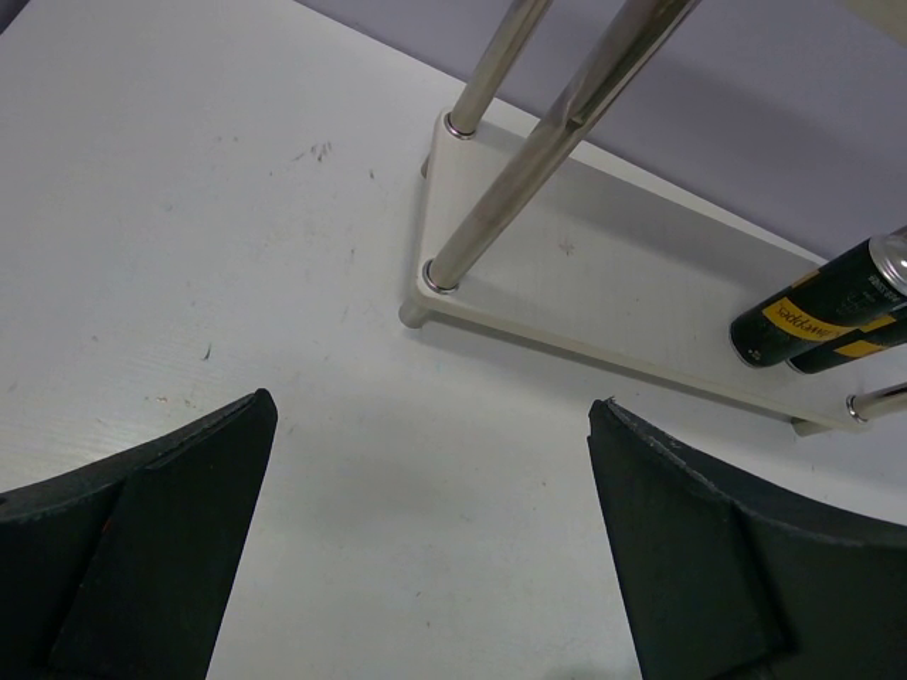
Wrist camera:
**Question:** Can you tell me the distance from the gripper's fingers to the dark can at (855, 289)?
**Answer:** 415 millimeters

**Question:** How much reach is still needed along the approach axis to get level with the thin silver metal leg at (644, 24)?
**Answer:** 161 millimeters

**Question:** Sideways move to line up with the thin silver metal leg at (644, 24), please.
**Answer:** 82 millimeters right

